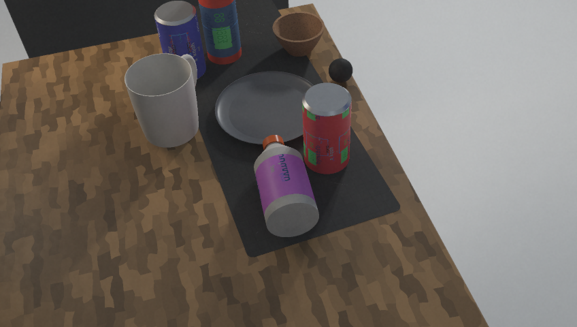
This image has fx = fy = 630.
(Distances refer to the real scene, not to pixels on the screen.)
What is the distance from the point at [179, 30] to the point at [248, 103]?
15.7 centimeters
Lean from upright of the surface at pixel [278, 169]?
81 deg
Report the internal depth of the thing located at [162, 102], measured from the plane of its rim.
10.6 centimeters
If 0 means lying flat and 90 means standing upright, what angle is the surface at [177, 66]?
89 deg
